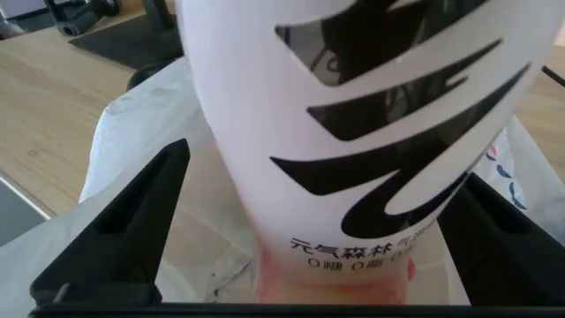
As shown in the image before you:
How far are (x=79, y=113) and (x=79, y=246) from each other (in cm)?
35.1

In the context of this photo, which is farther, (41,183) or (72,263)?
(41,183)

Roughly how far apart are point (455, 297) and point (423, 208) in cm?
11.0

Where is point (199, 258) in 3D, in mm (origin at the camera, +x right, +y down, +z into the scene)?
(-49, 60, 172)

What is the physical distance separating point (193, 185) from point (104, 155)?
0.184 feet

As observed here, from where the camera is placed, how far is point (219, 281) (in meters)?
0.163

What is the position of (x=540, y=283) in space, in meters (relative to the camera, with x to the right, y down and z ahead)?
(0.057, 0.027, 0.063)

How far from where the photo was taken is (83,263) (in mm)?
64

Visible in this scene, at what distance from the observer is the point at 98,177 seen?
142 mm

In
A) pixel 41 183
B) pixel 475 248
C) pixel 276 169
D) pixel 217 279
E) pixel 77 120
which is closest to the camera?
pixel 276 169

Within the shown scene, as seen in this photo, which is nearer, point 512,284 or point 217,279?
point 512,284

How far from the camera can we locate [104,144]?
155 millimetres

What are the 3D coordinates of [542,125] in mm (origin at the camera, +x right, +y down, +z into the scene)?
(231, -29, 252)

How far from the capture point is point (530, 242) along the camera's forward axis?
73 millimetres

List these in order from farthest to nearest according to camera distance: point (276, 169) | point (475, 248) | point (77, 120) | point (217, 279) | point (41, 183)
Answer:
point (77, 120)
point (41, 183)
point (217, 279)
point (475, 248)
point (276, 169)

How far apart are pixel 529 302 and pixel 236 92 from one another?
3.14 inches

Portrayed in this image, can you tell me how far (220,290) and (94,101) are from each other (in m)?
0.328

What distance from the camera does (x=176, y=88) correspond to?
18.2 centimetres

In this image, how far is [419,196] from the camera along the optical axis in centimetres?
6.2

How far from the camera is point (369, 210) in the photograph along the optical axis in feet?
0.199

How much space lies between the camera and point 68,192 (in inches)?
9.79

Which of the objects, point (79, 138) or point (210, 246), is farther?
point (79, 138)

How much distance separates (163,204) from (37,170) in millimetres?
267
